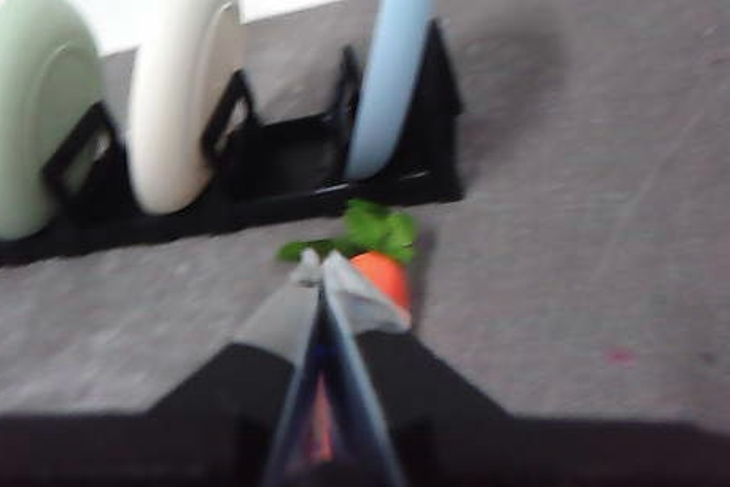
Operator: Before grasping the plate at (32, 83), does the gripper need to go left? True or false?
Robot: true
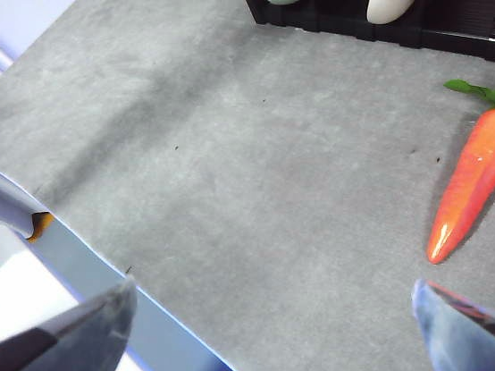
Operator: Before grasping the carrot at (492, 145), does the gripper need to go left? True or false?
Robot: false
